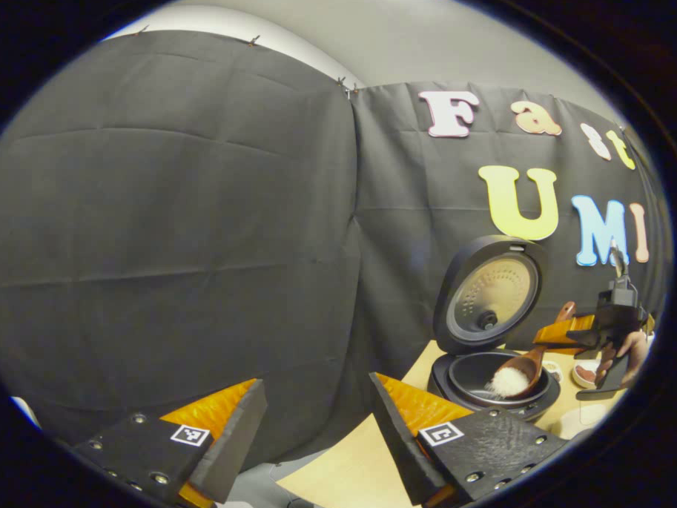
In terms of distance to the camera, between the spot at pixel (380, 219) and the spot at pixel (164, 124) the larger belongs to the spot at pixel (380, 219).
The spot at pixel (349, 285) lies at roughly 95.9 centimetres from the camera.
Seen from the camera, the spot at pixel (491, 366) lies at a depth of 37.3 centimetres.
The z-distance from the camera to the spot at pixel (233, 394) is 10.8 centimetres.
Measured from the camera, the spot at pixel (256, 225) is 63.7 centimetres away.
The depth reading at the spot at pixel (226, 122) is 54.1 centimetres.
